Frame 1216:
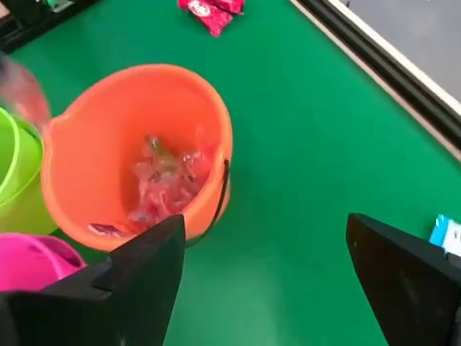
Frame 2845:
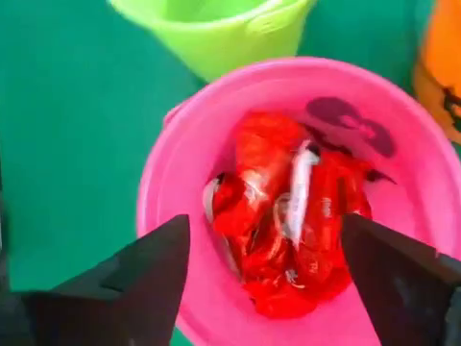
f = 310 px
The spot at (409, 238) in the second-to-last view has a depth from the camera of eight centimetres.
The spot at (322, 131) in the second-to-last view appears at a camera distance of thirty-eight centimetres.
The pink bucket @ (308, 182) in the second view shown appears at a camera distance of nineteen centimetres.
